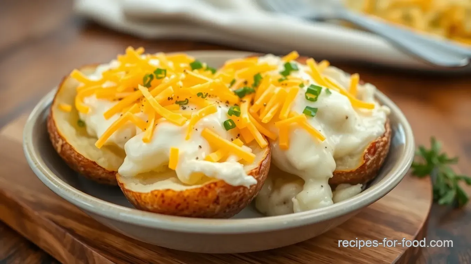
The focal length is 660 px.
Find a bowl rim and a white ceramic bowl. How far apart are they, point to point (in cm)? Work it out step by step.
Bowl rim: pixel (215, 223), depth ≈ 34.8 cm
White ceramic bowl: pixel (206, 229), depth ≈ 34.5 cm
Gap in the image plane ≈ 0.5 cm
Depth gap = 34.8 - 34.5 = 0.3 cm
Total distance = √(gap in the image plane² + depth gap²) = √(0.5² + 0.3²) = 0.6 cm
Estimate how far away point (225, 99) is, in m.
0.414
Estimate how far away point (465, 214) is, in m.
0.469
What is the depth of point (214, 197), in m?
0.358
